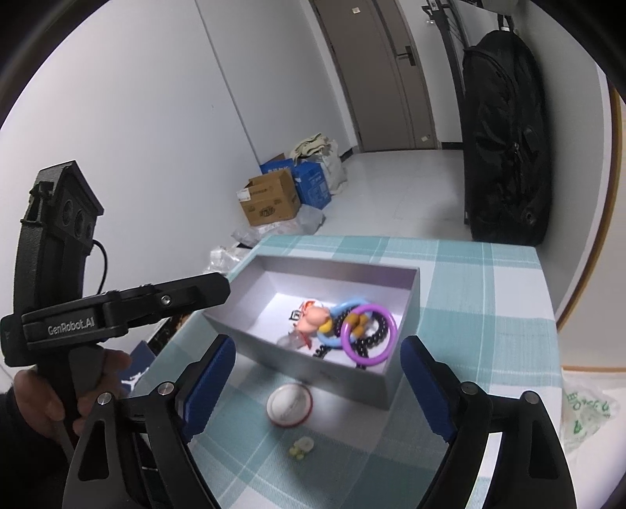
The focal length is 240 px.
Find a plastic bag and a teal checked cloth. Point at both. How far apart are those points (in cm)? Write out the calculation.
Plastic bag: pixel (309, 218), depth ≈ 123.1 cm
Teal checked cloth: pixel (488, 317), depth ≈ 18.5 cm
Gap across the image ≈ 38.1 cm
Depth gap = 123.1 - 18.5 = 104.6 cm
Straight-line distance = sqrt(gap across the image^2 + depth gap^2) = sqrt(38.1^2 + 104.6^2) = 111.3 cm
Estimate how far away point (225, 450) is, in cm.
15.6
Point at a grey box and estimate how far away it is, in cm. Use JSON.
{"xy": [264, 290], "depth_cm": 28.7}
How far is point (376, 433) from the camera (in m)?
0.145
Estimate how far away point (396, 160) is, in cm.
189.5
